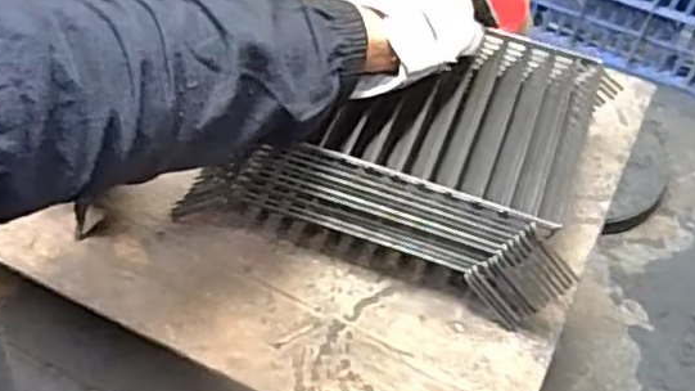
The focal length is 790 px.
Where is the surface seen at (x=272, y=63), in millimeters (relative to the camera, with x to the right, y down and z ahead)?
(-47, -84, 503)

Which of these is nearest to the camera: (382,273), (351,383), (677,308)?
(351,383)

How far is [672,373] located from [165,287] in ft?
2.780

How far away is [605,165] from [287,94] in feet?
1.141

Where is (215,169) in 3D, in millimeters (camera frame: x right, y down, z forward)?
(-104, -21, 620)

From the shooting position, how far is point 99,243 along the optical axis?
0.644 metres

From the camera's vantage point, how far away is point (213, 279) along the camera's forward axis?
0.631 meters

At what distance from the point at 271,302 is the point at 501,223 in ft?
0.622

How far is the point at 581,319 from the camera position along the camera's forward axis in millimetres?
1193

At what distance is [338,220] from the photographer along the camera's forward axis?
2.011 ft

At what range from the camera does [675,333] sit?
1199 millimetres

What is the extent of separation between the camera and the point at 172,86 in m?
0.467

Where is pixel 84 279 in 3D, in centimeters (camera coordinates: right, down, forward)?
(-20.8, 6.6, 62.4)

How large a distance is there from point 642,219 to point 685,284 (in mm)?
127

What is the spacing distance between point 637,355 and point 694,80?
0.622m

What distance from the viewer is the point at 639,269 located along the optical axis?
4.153ft

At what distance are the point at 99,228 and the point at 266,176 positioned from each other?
6.00 inches

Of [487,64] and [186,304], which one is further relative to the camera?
[487,64]

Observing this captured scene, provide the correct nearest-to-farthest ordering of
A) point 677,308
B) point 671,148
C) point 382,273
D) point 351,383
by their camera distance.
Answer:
point 351,383 < point 382,273 < point 677,308 < point 671,148

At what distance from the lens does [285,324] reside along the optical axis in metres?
0.607

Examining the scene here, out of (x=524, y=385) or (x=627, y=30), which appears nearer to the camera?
(x=524, y=385)

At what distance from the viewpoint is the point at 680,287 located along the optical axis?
1249 millimetres

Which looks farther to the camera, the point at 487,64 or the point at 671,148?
the point at 671,148
